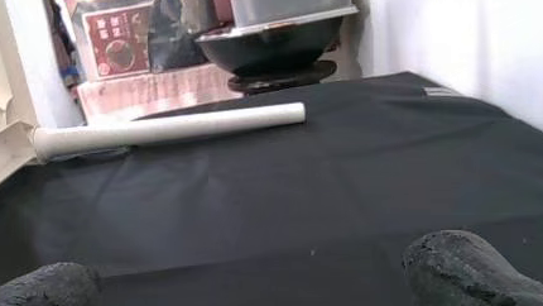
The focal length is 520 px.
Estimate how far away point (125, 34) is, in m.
1.538
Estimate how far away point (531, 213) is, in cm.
36.3
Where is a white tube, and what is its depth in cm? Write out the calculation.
Position in the image: (52, 142)
Opposite edges: (34, 145), (305, 119)
Apparent span = sqrt((305 - 34)^2 + (145 - 119)^2) = 272 px
Physical span: about 36.8 cm
Distance = focal length * physical span / apparent span = 520 * 36.8 / 272 = 70.4 cm
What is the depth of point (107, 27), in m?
1.537
